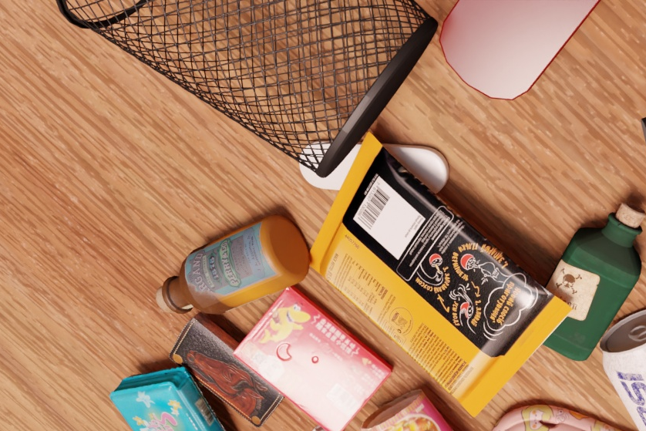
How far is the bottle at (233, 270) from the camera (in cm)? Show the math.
Edge pixels: (156, 301), (305, 240)
Physical size ≈ 15.3 cm
Apparent size = √((305 − 156)² + (301 − 240)²) = 161 px
Focal length ≈ 710 px
Depth = focal length × physical size ÷ apparent size = 710 × 15.3 ÷ 161 = 67.5 cm
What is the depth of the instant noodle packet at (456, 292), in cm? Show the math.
Edge pixels: (334, 199), (523, 364)
Physical size ≈ 21.8 cm
Apparent size = √((523 − 334)² + (364 − 199)²) = 251 px
Depth = focal length × physical size ÷ apparent size = 710 × 21.8 ÷ 251 = 61.7 cm
